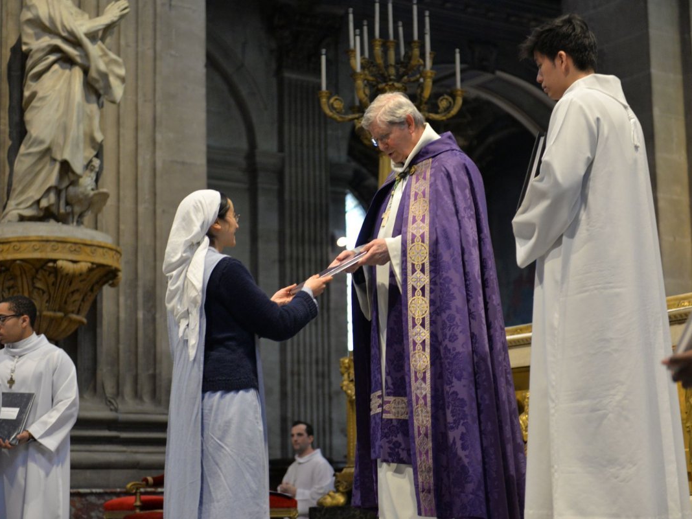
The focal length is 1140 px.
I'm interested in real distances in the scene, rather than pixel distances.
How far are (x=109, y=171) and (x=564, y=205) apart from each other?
472cm

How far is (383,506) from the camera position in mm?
4339

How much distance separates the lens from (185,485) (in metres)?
4.27

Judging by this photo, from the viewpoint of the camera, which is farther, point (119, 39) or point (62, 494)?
point (119, 39)

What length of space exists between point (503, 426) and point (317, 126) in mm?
11158

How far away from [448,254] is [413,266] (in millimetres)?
152

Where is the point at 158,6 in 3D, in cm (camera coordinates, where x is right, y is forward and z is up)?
(-134, 812, 180)

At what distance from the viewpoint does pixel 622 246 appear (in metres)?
3.54

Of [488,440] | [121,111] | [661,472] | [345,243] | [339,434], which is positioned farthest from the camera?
[339,434]

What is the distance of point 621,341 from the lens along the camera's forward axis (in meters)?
3.46

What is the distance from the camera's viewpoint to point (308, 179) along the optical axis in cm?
1495

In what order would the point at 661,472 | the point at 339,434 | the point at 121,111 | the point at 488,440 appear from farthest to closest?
the point at 339,434, the point at 121,111, the point at 488,440, the point at 661,472

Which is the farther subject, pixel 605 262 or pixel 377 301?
pixel 377 301

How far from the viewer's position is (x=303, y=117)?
15.1 metres

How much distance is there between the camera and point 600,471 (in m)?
3.39

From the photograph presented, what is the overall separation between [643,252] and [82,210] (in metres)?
4.37

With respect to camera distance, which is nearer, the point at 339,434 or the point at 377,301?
the point at 377,301

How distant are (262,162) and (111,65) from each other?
24.5 ft

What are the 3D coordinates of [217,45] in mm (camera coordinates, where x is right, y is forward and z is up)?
(-1654, 14654, 2750)

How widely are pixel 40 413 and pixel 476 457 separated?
297 cm

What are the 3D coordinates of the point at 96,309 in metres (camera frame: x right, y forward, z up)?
(-1.63, 7.46, -0.33)

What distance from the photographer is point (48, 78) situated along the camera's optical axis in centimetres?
714

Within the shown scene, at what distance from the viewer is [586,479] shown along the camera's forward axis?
3385 millimetres
